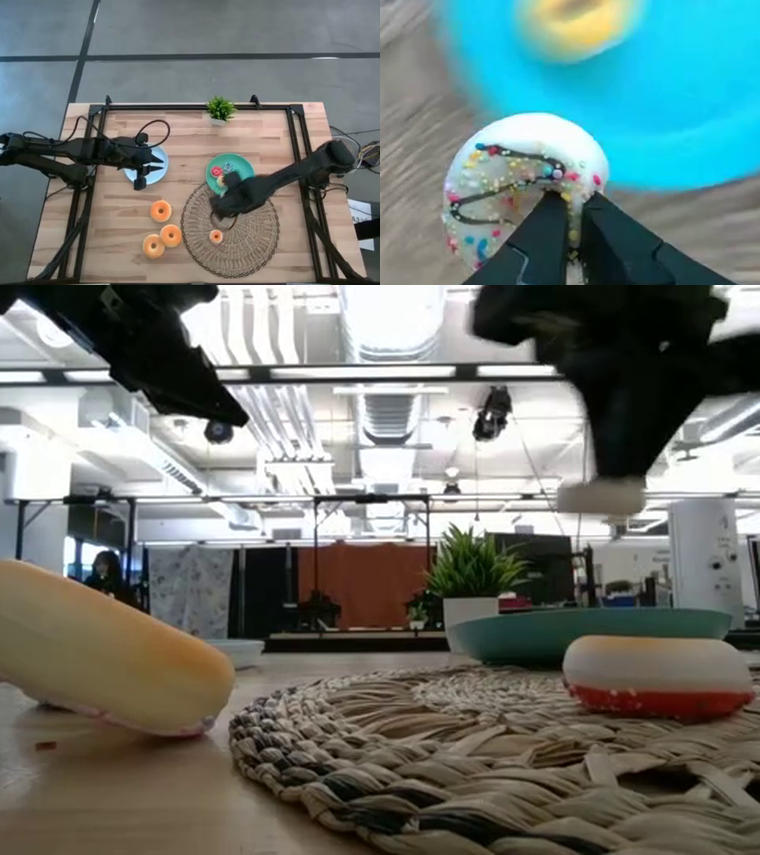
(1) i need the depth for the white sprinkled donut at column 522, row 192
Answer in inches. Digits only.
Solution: 4.0
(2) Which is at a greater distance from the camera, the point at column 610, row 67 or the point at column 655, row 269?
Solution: point at column 610, row 67
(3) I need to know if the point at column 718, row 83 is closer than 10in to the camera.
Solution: yes
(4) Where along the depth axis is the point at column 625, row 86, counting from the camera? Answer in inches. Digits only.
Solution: 8.0
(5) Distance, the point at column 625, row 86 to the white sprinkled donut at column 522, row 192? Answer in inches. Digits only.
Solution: 4.6
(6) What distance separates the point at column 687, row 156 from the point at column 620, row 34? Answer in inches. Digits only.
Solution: 2.5
